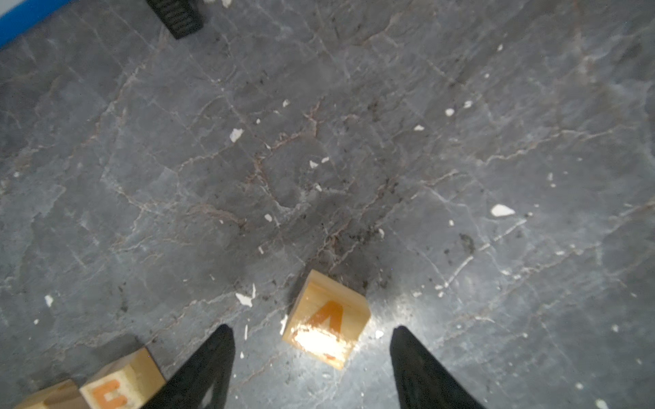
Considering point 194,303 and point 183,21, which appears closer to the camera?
point 183,21

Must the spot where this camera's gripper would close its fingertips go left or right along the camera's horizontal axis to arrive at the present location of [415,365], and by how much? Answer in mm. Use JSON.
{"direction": "right", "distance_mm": 31}

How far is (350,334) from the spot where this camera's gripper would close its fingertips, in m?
0.014

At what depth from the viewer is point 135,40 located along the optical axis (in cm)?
9.8

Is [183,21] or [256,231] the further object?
[256,231]

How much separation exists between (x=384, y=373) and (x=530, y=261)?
0.083 m

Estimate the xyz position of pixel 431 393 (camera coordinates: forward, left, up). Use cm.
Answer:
(6.3, -3.2, -4.9)

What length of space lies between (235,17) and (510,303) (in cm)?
16.7

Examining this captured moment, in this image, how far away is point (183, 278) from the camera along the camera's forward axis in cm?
11.5

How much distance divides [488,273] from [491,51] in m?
0.087

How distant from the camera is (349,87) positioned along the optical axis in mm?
95

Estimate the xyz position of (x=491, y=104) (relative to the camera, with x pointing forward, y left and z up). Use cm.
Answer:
(9.3, -7.1, 3.8)

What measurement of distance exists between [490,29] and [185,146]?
134 millimetres

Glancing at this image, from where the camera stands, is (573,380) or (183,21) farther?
(573,380)

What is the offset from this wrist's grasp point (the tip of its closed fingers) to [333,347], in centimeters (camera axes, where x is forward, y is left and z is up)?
(0.3, -0.7, -0.7)

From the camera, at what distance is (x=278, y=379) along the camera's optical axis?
12.0 centimetres

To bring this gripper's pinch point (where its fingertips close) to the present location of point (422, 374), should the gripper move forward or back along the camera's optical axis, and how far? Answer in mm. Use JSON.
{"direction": "back", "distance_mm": 27}

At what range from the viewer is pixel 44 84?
10.4 cm

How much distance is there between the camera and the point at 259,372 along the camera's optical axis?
0.394 feet

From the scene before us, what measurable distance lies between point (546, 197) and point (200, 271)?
0.159 metres

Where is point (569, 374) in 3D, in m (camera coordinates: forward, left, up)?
(0.108, -0.120, -0.075)

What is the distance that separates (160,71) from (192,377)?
11.1 centimetres

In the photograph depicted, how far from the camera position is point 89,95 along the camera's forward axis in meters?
0.103

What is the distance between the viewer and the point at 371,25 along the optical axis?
0.091 metres

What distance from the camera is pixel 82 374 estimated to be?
129 mm
